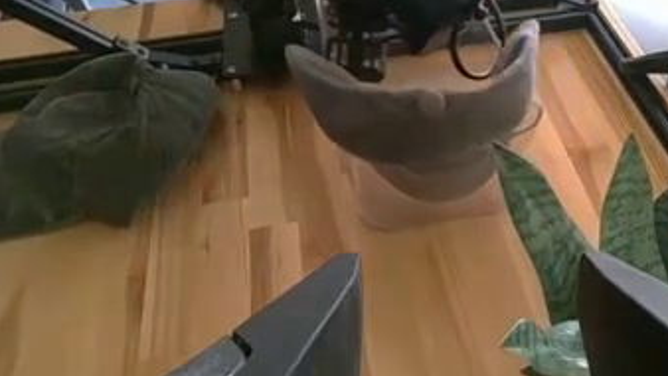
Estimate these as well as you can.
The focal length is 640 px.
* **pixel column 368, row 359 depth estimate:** 49.5cm
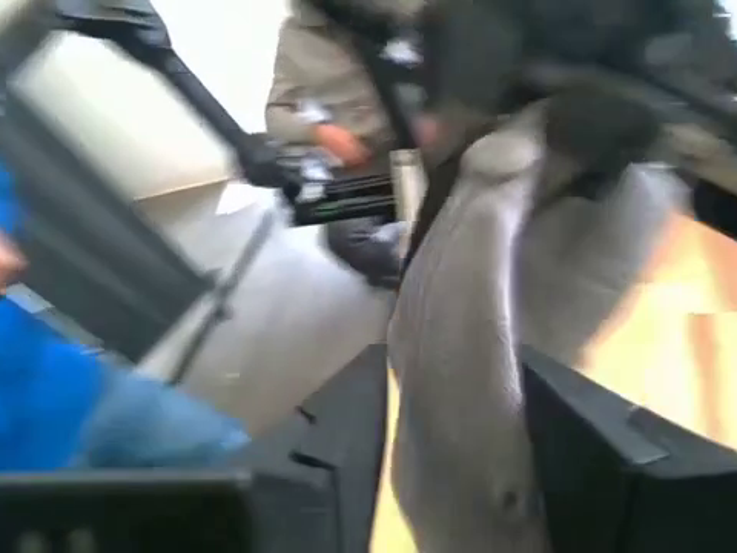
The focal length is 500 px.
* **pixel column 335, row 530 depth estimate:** 5.9cm
